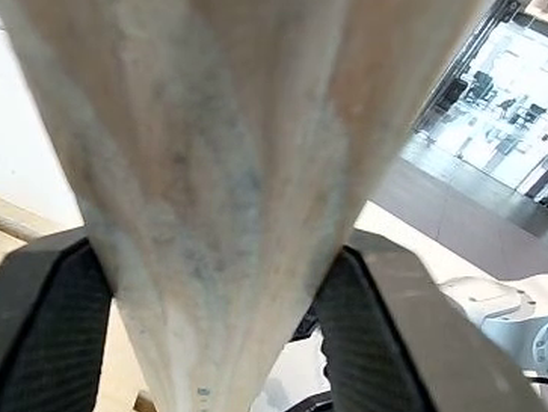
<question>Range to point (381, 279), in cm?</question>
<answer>7.0 centimetres</answer>
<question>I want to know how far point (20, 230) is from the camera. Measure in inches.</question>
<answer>11.6 inches</answer>
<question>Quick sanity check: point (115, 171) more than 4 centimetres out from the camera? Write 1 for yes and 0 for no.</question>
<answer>1</answer>
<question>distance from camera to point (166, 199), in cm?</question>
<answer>6.1 centimetres</answer>
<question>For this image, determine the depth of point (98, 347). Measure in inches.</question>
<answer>3.3 inches</answer>
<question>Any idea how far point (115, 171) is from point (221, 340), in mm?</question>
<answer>50 millimetres</answer>
